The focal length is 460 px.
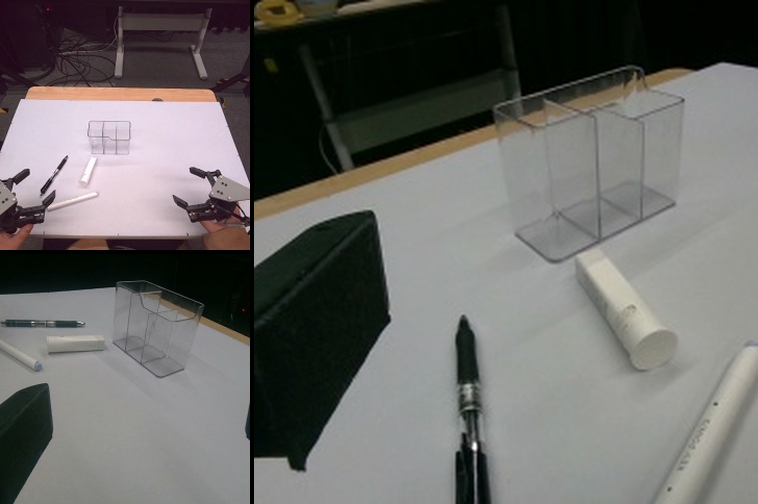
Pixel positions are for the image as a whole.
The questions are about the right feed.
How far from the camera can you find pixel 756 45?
103.7cm

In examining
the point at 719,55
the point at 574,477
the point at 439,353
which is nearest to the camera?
the point at 574,477

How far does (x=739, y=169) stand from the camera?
40.2 cm

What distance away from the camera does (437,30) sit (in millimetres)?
2106

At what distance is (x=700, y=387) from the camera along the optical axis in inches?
8.70

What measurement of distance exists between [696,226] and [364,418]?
262 millimetres

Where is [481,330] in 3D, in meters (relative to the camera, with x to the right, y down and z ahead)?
(-0.014, 0.048, 0.283)

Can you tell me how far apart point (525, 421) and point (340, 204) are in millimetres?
318

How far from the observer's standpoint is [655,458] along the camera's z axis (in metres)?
0.195

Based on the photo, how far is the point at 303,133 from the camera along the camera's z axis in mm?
1798

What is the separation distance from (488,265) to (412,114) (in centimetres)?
165.0

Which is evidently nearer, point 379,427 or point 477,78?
point 379,427

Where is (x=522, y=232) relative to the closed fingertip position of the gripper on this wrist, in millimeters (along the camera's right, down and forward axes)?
(-3, -11, 245)

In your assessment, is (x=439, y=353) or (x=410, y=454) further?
(x=439, y=353)

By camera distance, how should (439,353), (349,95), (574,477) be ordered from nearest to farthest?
(574,477)
(439,353)
(349,95)

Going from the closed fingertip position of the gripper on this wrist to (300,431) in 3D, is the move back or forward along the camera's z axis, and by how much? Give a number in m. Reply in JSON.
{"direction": "back", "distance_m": 0.034}

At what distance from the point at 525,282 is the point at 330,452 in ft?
0.498

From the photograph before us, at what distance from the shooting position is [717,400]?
0.659 ft

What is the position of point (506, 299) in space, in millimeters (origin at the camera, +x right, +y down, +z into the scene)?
(1, 31, 304)

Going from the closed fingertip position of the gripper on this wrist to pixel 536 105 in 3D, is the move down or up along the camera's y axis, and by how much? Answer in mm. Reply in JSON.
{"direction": "up", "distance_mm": 101}

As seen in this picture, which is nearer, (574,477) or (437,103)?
(574,477)

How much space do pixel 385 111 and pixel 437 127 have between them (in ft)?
1.081

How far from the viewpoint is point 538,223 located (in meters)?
0.327

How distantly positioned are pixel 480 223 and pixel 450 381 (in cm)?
16.5

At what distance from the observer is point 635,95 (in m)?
0.353

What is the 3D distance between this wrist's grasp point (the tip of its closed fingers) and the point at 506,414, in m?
0.152

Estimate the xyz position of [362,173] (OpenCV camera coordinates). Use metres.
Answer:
(-0.170, -0.094, 0.564)
